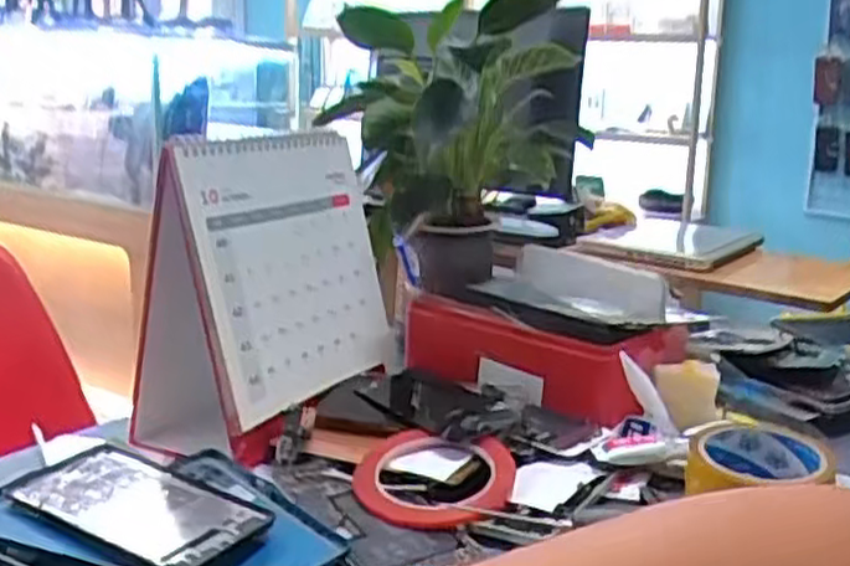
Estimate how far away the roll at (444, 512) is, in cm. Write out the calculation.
Edges: (352, 474), (513, 489)
True size ~ 11.0 cm
Size in the image = sqrt((513 - 352)**2 + (489 - 474)**2) = 162 px
Focal length ~ 900 px
Depth = focal length * true size / size in the image = 900 * 11.0 / 162 = 61.1 cm
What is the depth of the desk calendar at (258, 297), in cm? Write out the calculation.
Edges: (252, 136), (252, 464)
True size ~ 26.8 cm
Size in the image = 464 - 136 = 328 px
Depth = focal length * true size / size in the image = 900 * 26.8 / 328 = 73.5 cm
